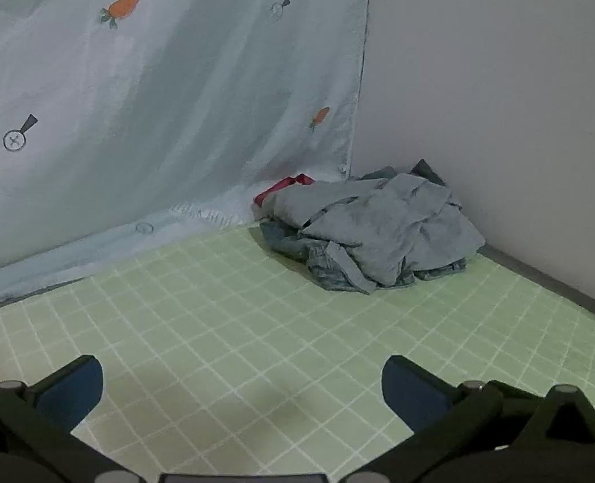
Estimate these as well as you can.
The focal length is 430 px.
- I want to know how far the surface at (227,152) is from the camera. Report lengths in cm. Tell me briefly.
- From the lens, the surface at (227,152) is about 65.6cm away.
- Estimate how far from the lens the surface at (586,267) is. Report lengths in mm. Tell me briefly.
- Relative to the camera, the surface at (586,267) sits at a depth of 658mm.
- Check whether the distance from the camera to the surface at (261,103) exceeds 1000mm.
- No.
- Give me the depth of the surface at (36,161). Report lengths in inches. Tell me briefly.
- The range from the camera to the surface at (36,161) is 18.1in.
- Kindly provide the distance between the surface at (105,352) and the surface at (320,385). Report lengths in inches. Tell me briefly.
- The distance from the surface at (105,352) to the surface at (320,385) is 9.9in.
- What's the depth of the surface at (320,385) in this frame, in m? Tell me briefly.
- The camera is separated from the surface at (320,385) by 0.448m.
